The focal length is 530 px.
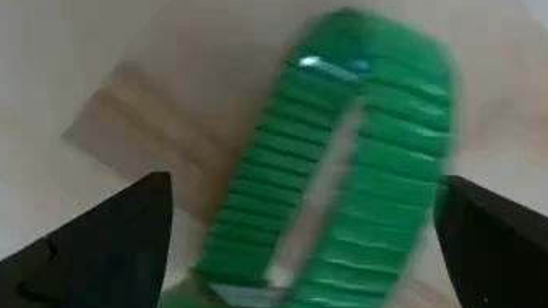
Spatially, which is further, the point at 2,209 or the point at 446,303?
the point at 446,303

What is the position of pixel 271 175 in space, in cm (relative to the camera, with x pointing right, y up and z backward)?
(-0.1, -0.5, -11.7)

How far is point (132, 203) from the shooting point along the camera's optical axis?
90mm

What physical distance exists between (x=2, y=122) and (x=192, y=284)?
0.170ft

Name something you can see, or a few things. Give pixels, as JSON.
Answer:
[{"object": "green ribbed ring", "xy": [329, 192]}]

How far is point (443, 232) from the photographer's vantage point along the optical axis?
10.5cm

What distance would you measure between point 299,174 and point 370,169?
29mm

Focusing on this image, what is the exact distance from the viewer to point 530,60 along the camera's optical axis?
0.13 m

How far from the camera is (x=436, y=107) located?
0.09 metres

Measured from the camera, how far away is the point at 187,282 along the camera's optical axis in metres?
0.12

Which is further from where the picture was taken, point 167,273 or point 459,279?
point 167,273

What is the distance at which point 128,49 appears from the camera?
0.335ft

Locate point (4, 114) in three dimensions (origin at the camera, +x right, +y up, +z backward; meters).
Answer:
(-0.054, 0.008, -0.103)

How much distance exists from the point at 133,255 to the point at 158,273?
0.01 metres

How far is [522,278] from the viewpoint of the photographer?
0.261 ft

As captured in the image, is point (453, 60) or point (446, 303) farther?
point (446, 303)

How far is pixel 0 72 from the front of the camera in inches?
3.86
